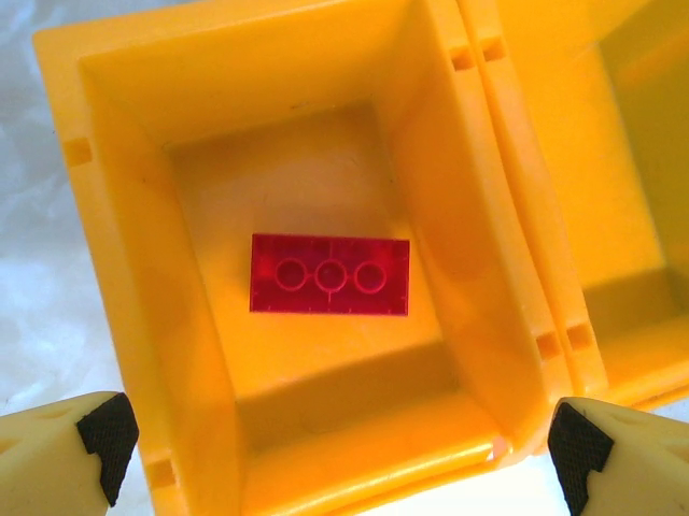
1. What's the camera's distance to the red lego at x=329, y=275?
17 cm.
2. Tell me how far into the scene the spot at x=479, y=381 sits, measured from the camera.
17 cm.
3. The orange container at x=129, y=280 and the spot at x=185, y=152: which of them is farther from the lens?
The spot at x=185, y=152.
4. Distance of the spot at x=613, y=191 from the lens?
21 cm.
5. Give me the difference in range between the spot at x=169, y=149 and the spot at x=224, y=17, the first being farther.
7 cm.
